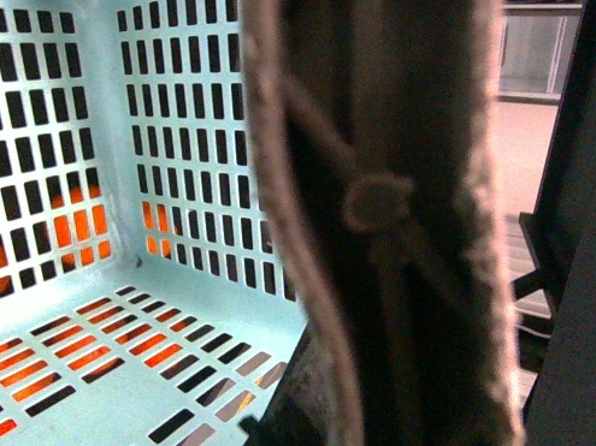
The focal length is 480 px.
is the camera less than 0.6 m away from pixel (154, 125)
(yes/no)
yes
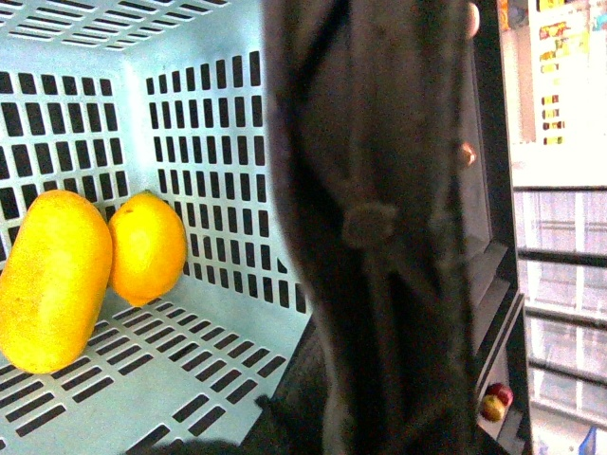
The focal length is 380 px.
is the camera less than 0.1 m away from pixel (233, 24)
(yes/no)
no
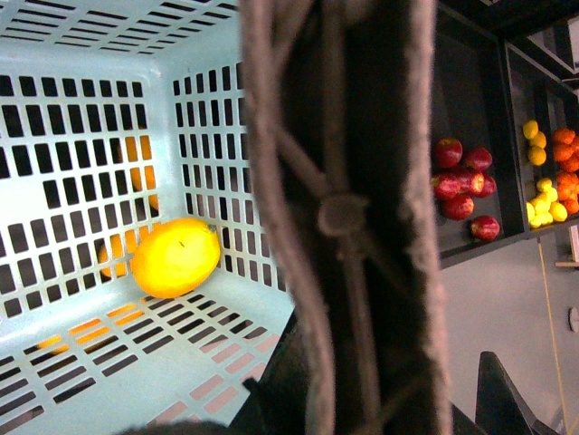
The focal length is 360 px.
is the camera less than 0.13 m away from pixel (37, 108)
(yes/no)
no
